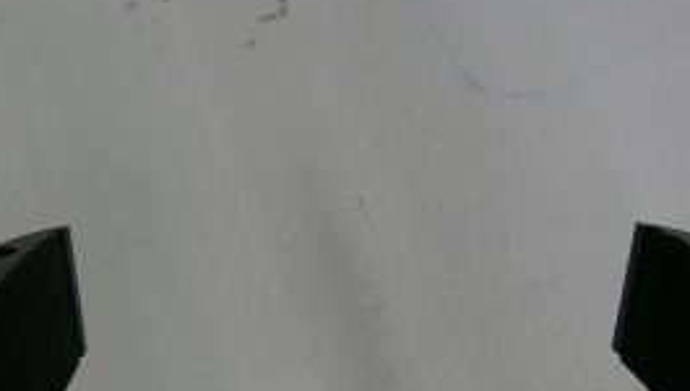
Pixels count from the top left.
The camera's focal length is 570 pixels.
How far into the scene is pixel <514, 259>, counting from the camera? Use centimetres. Just the number.
24.3
Is pixel <657, 311> set back farther from the camera than pixel <63, 178>? Yes or no?
No.
How far is pixel <113, 160> from me, looking through this camera? Use centimetres. Just the number.
23.7
What is the distance between the camera and pixel <3, 220>? Use centimetres. Just the number.
23.0
How far back from the lens is pixel <154, 27>? Use centimetres. Just the number.
24.7
